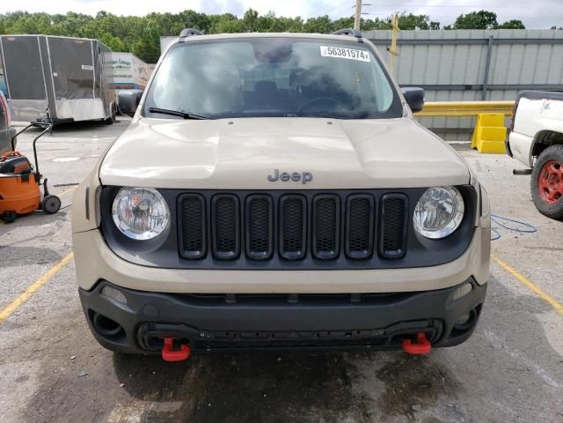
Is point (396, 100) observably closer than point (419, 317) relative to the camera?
No

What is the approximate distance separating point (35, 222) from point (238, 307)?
16.6 feet

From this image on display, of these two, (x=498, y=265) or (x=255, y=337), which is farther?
(x=498, y=265)

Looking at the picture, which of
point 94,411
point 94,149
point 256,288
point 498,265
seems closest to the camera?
point 256,288

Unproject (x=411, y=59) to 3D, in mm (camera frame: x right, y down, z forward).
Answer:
(4342, -5078, 15391)

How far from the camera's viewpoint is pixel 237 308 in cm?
205

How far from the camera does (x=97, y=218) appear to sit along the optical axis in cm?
216

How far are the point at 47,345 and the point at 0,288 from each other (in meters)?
1.30

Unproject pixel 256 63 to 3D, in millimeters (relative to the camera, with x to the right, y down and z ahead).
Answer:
(-189, -1111, 3467)

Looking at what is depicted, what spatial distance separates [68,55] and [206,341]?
17195 millimetres

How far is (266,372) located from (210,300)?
3.31 ft

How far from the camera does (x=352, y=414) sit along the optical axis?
2.52m

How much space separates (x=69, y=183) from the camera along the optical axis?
866cm

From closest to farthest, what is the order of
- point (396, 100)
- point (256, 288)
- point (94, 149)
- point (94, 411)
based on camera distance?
point (256, 288) < point (94, 411) < point (396, 100) < point (94, 149)

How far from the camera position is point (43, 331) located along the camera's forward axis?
3385mm

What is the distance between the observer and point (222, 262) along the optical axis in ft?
6.91

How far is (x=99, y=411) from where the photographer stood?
2.54m

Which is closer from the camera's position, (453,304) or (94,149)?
(453,304)

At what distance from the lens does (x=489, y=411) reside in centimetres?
256

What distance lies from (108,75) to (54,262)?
17573mm

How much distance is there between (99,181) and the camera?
216cm

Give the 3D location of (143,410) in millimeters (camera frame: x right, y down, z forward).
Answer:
(-766, 1104, 2559)

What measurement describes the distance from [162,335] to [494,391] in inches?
77.9
